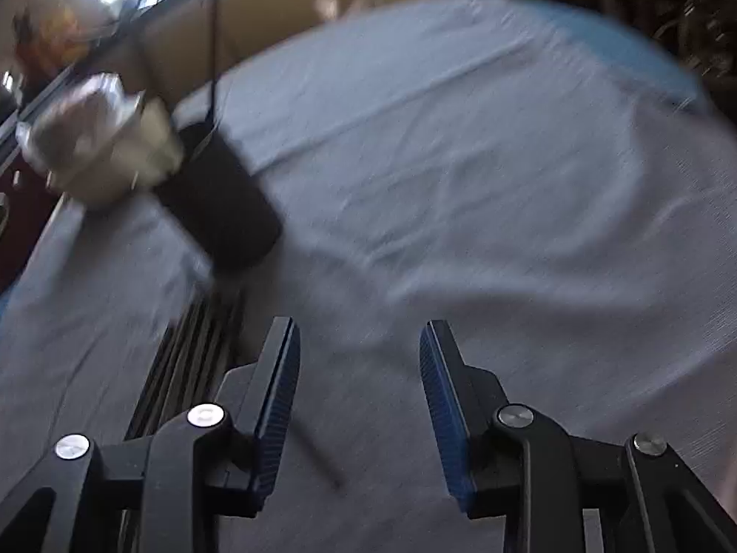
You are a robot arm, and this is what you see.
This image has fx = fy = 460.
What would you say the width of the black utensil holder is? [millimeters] 63
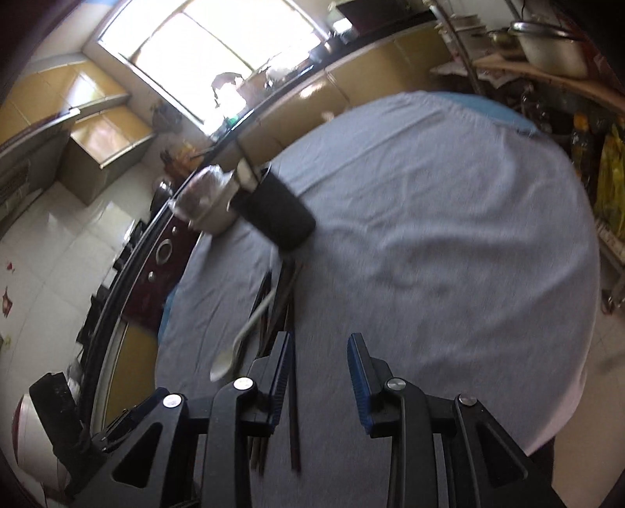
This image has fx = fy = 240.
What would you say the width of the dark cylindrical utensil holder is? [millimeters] 66
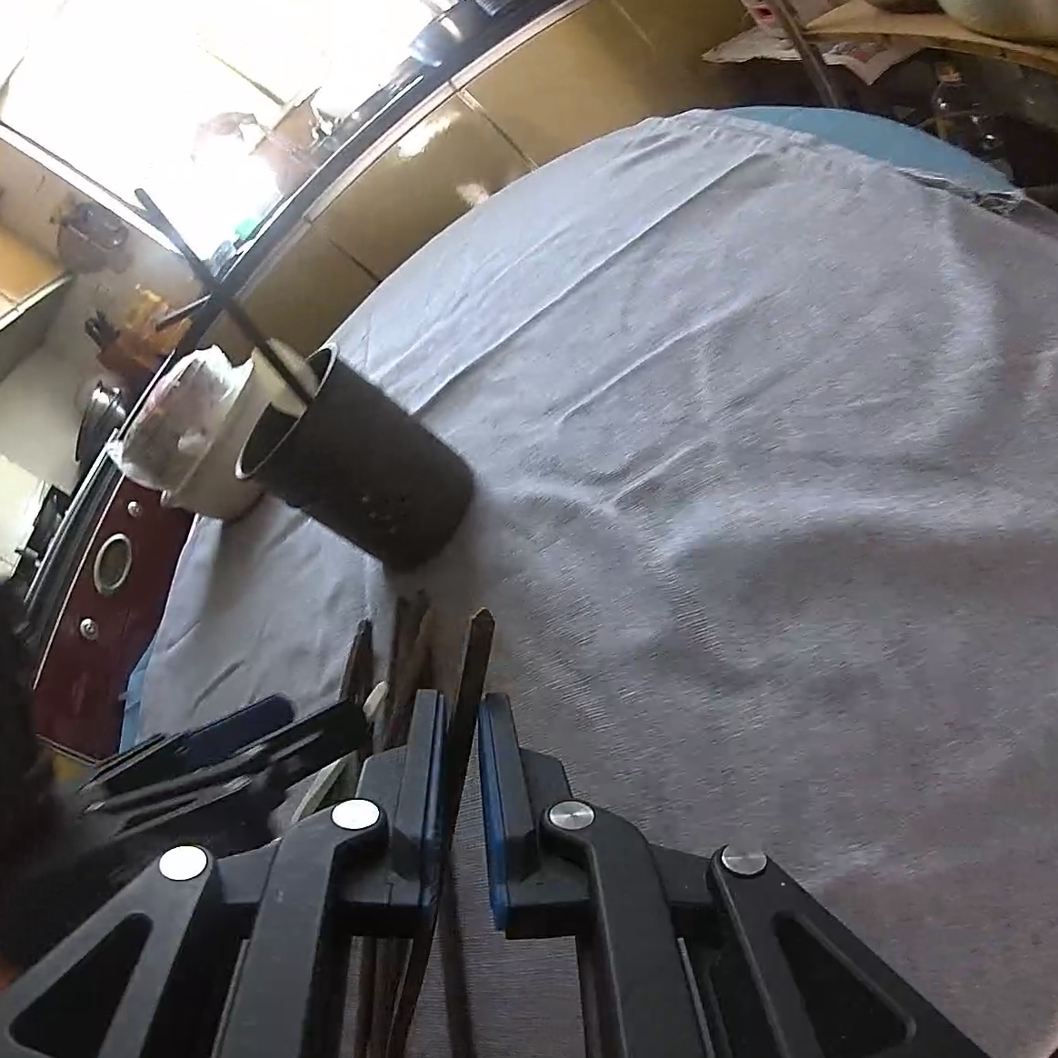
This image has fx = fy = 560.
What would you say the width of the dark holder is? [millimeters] 69
